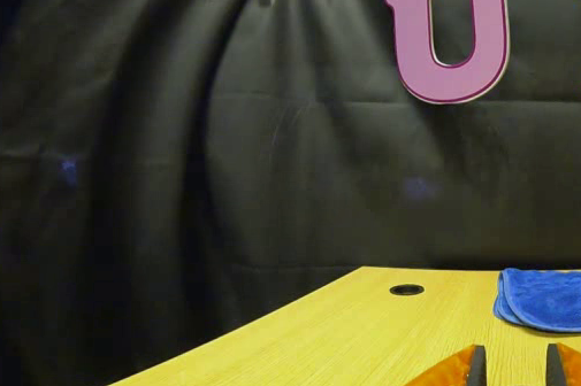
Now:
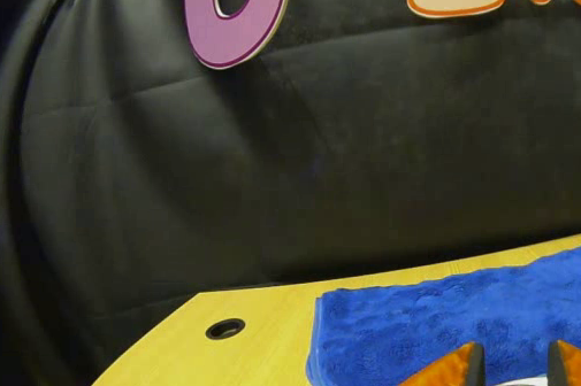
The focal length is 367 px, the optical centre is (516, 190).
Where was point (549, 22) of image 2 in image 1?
out of view
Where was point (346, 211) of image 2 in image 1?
[513, 223]
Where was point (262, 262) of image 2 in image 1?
[432, 250]
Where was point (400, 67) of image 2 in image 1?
[571, 130]
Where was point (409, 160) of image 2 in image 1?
[566, 194]
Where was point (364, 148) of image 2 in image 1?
[536, 181]
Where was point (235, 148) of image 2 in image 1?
[436, 164]
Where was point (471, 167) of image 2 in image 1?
out of view
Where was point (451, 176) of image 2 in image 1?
out of view
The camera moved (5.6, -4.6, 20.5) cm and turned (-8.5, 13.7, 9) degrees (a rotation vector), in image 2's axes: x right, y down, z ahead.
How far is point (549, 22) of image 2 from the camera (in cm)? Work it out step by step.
In image 1: out of view, so can't triangulate
Estimated depth ≈ 41.9 cm
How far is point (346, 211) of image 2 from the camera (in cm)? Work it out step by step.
In image 1: (513, 223)
Lens distortion: too large to triangulate
Estimated depth ≈ 42.3 cm
